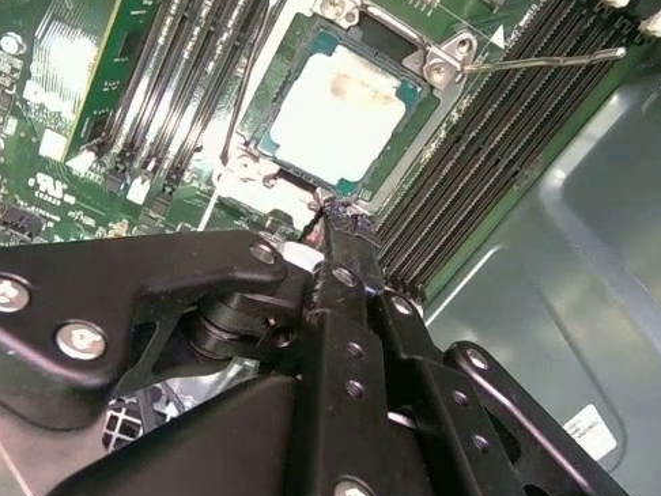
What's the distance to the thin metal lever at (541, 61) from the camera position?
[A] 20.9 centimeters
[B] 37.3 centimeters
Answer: A
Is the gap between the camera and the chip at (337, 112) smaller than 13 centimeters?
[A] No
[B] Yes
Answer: A
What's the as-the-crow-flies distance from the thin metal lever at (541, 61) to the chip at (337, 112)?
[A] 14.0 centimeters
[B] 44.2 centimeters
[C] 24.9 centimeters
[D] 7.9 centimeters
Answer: D
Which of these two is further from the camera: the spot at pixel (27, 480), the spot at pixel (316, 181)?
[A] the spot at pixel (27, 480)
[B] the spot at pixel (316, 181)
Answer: B
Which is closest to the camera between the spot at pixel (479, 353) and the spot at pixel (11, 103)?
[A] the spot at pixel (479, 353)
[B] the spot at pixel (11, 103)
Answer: A
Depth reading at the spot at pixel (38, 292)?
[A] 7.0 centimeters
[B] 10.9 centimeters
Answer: A
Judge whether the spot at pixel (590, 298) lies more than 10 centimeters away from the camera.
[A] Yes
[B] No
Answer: A
